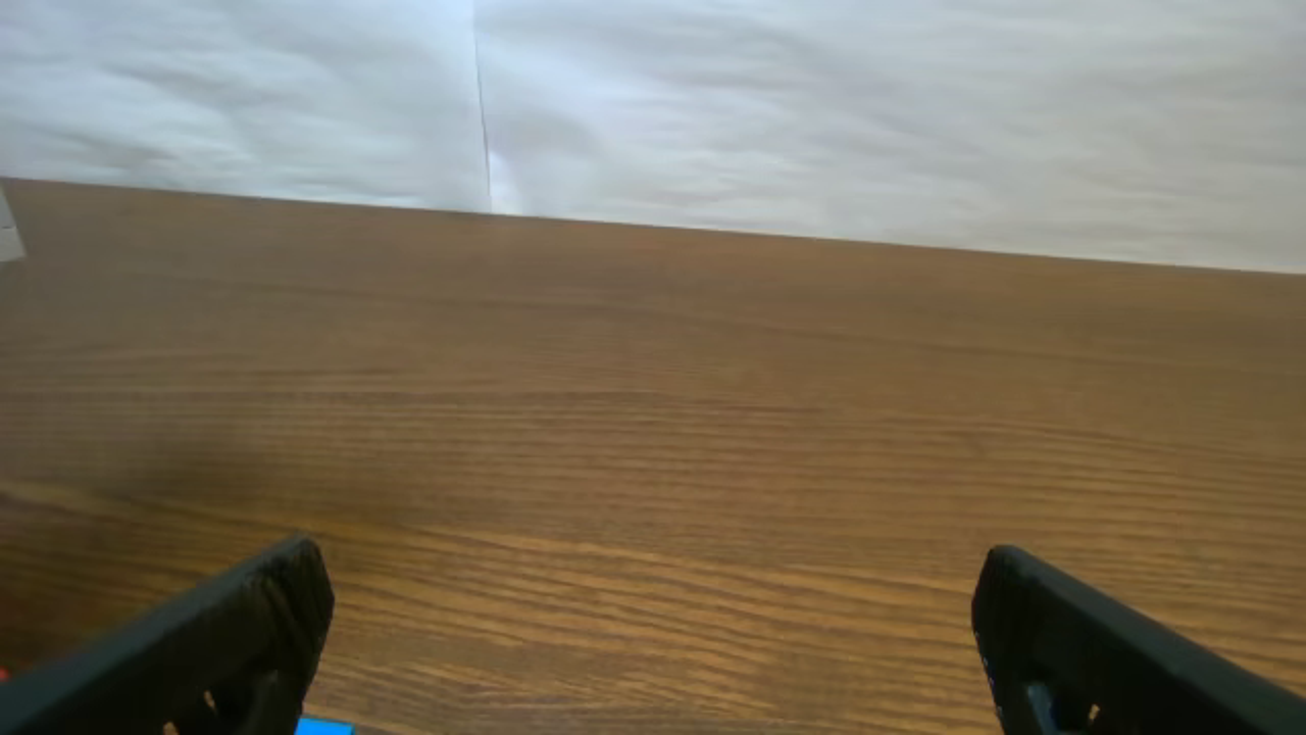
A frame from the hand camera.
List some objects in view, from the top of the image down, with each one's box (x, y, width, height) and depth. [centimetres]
white paper sheet: [478, 0, 828, 272]; 53.5 cm
white paper: [0, 0, 488, 210]; 60.2 cm

